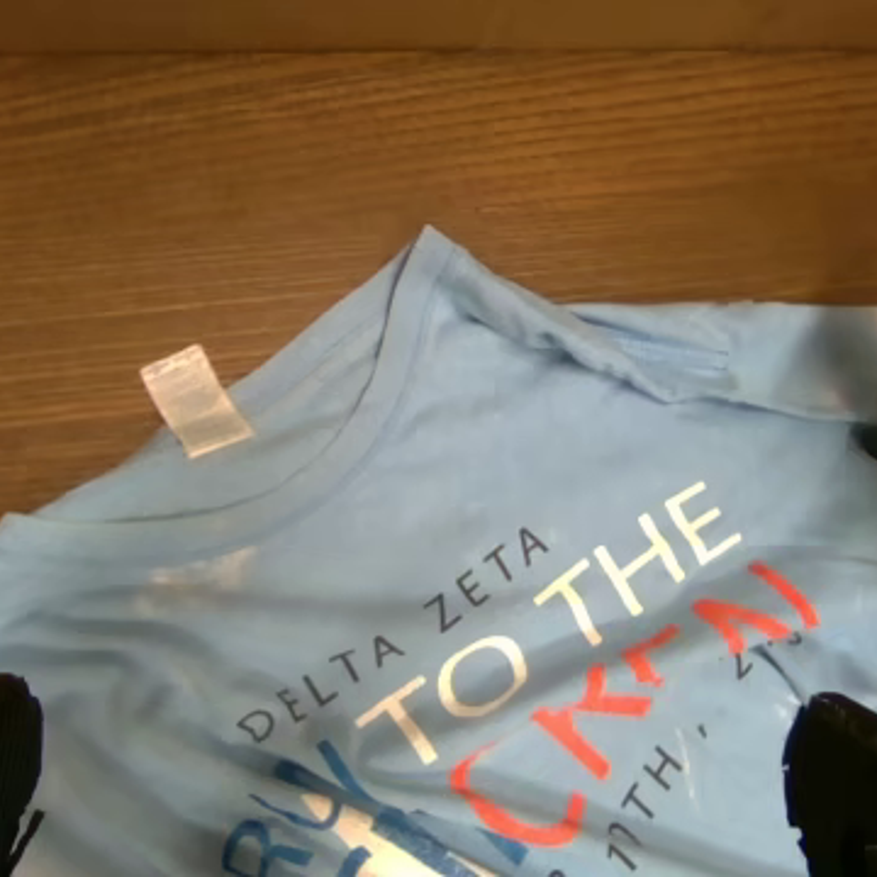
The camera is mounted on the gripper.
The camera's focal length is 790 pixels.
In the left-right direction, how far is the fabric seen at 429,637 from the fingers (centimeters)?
right by 0.5 cm
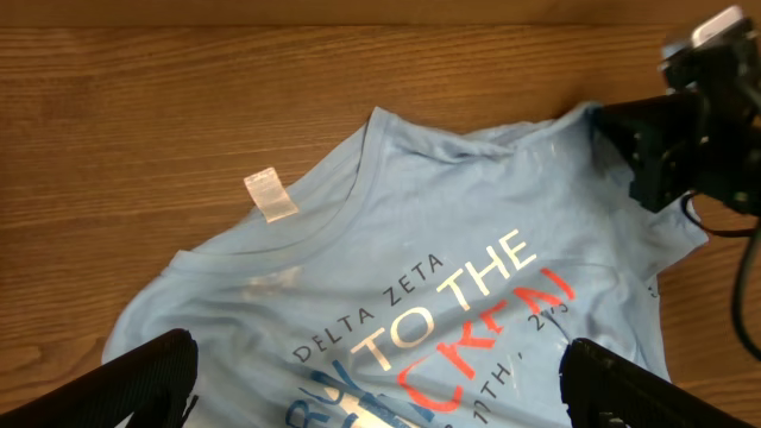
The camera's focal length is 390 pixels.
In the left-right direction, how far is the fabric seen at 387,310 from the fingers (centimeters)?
right by 0.5 cm
